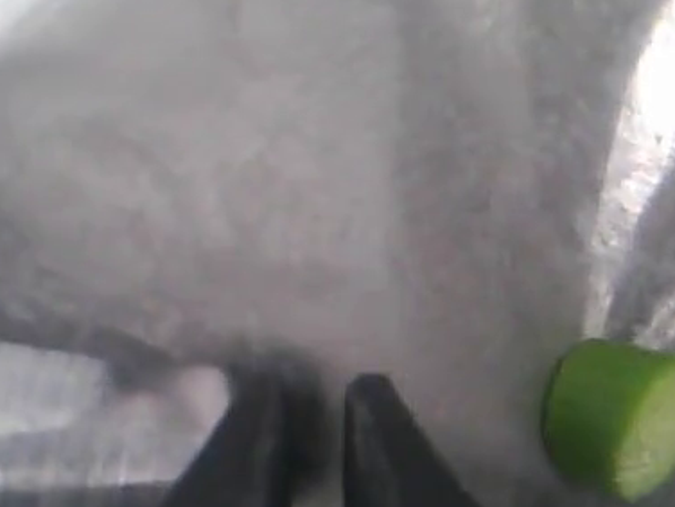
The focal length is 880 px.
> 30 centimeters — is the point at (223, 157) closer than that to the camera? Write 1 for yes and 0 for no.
1
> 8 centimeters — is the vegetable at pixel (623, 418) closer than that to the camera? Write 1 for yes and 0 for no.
0
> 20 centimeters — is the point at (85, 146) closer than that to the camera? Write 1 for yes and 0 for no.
1
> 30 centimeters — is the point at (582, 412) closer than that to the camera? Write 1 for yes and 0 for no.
1
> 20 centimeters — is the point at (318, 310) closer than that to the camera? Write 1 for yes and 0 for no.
1
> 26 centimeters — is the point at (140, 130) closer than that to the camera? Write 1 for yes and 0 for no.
1
